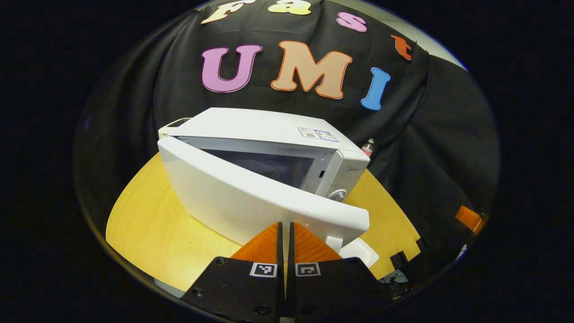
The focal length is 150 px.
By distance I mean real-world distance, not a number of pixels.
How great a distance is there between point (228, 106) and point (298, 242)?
70.5 cm

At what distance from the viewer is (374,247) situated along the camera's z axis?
0.297 m

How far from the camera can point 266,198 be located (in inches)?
5.32

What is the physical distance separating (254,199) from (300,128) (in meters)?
0.222

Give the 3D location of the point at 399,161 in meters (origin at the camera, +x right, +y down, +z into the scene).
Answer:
(0.771, -0.027, 0.765)

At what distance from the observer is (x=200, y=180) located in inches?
6.30

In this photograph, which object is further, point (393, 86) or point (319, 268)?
point (393, 86)

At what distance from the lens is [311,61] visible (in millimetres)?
473

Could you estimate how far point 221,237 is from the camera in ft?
0.936

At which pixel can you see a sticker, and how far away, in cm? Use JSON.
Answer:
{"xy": [317, 133], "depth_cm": 30.1}

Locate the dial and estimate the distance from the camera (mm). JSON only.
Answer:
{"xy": [337, 195], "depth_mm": 296}

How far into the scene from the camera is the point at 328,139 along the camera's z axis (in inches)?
11.16

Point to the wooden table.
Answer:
[148,229]

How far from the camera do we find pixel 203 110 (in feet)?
1.997

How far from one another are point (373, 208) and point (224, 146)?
0.517 meters

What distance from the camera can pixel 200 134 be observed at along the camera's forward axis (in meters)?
0.207

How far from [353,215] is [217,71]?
0.789 meters

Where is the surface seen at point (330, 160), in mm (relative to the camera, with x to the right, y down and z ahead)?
(82, -9, 265)

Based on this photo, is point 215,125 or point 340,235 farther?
point 215,125

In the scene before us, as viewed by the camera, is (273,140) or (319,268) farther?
(273,140)
